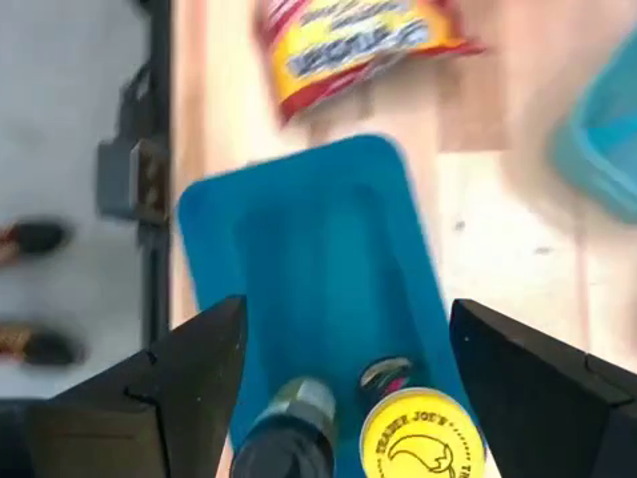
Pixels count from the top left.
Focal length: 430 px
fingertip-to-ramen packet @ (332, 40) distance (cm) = 19.8
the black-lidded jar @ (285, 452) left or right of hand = left
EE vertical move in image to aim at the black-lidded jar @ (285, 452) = down
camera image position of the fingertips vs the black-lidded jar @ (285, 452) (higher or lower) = higher
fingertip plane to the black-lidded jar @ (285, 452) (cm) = 4.4
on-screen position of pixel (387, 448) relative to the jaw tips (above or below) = below
